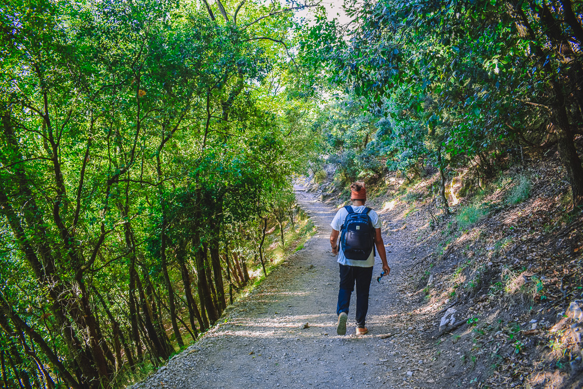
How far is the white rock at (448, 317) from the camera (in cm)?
465.6
